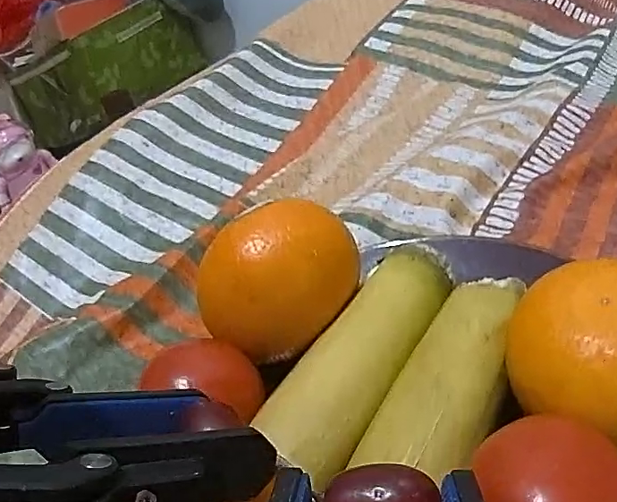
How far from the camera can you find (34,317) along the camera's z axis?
34.1 cm

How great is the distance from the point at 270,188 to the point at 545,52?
0.847ft

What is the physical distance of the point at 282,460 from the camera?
0.504ft

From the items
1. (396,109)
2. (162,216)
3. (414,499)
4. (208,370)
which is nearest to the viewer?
(414,499)

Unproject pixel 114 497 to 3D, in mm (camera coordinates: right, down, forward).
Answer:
(-38, 44, 92)

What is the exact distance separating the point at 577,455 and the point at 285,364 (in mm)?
119

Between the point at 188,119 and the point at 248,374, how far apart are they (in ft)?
0.931

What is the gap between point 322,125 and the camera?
15.99 inches

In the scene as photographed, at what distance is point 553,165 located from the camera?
285 millimetres

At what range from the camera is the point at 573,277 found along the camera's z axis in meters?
0.154

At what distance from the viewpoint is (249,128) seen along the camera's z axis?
416mm

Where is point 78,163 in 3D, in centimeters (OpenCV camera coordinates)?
(-17.7, -7.3, 40.0)

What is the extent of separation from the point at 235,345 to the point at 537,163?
0.196 meters

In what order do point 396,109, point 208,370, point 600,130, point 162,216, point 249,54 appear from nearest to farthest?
point 208,370
point 600,130
point 162,216
point 396,109
point 249,54

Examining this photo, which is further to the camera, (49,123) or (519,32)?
(49,123)

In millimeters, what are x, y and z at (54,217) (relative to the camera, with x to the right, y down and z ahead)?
(-185, -30, 375)

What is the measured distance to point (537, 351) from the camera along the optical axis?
0.483 ft

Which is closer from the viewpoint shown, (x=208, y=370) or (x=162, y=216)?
(x=208, y=370)

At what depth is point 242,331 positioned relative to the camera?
0.195 m

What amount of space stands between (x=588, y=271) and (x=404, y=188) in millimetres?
144

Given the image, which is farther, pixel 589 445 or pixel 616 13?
pixel 616 13

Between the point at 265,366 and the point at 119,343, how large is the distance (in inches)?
4.20

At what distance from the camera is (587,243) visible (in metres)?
0.230
